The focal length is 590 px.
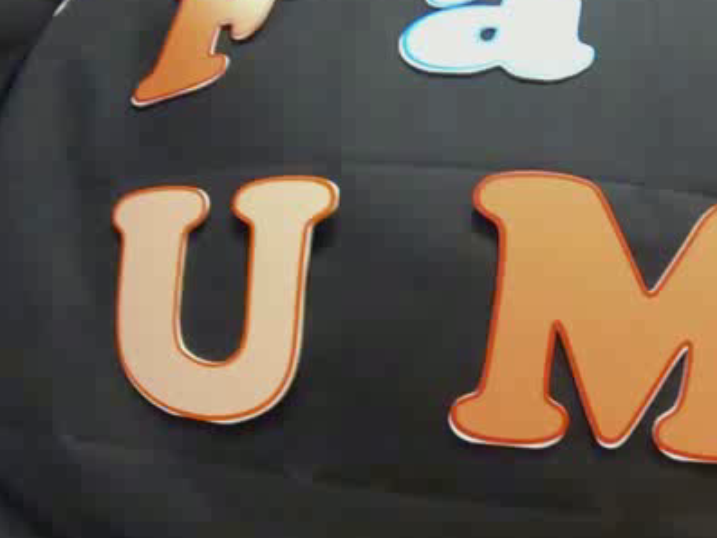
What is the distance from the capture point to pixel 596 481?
516mm

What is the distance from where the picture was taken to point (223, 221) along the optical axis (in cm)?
68.3

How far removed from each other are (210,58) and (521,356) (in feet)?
2.051

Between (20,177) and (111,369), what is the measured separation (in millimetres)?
403

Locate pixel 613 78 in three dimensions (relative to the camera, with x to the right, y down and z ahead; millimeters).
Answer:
(272, -266, 593)

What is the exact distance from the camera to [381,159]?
641mm

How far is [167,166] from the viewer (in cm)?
72.6

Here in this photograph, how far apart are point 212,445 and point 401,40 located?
0.591 m

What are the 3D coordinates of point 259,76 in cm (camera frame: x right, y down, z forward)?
(-13.9, -29.1, 72.3)

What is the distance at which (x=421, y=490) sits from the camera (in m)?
0.560

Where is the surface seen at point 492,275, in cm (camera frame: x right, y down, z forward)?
(13.6, 0.6, 58.2)

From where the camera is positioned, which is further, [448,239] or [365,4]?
[365,4]

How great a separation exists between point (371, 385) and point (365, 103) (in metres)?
0.369

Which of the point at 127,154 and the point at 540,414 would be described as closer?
the point at 540,414

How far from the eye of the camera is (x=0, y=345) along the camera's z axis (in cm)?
73.6

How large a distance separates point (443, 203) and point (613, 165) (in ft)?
0.618

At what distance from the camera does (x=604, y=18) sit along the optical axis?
2.010 ft

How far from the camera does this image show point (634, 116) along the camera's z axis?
57.7cm

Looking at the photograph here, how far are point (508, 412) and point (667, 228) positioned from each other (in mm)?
278

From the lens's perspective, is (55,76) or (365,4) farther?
(55,76)

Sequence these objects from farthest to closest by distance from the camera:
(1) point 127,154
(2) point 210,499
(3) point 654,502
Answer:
(1) point 127,154, (2) point 210,499, (3) point 654,502

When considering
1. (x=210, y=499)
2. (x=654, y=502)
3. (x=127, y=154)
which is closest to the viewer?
(x=654, y=502)

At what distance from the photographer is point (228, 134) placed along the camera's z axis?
27.96 inches
